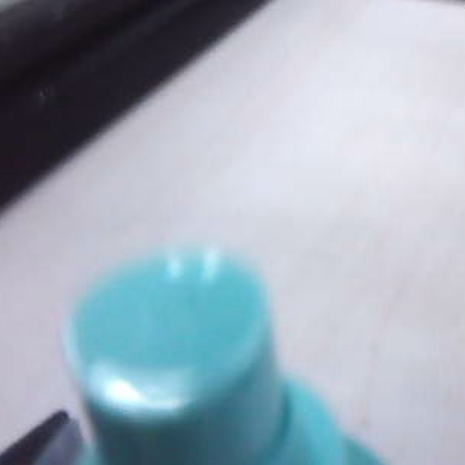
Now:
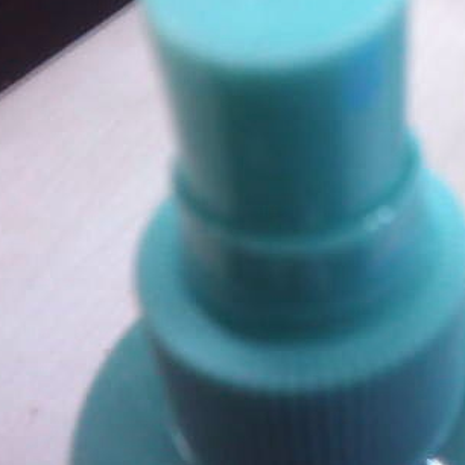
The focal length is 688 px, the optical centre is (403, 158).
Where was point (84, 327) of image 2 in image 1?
hidden
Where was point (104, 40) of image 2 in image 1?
[88, 167]
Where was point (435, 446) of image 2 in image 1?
out of view
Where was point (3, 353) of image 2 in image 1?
out of view
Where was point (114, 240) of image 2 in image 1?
hidden
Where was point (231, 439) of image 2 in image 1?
moved
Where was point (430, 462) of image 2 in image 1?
out of view
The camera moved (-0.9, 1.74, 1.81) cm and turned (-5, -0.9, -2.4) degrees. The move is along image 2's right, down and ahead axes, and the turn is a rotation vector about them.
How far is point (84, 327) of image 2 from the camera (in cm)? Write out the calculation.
In image 1: hidden, so can't triangulate
Depth by eye ≈ 15.7 cm
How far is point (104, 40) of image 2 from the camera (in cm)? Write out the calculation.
In image 1: (88, 167)
Lens distortion: small
Corrected for the turn = (88, 167) rotated by (5, 0.9, 2.4) degrees = (101, 94)
Parallax in y = 94 − 40 = 54 px
Pixels from centre = 94 − 158 = -64 px
Depth = (focal length × move down − pixels from centre × move ahead) / parallax = (688 × 1.74 − (-64) × 1.81) / 54 = (1197.12 − (-115.84)) / 54 = 1312.96 / 54 = 24.3 cm
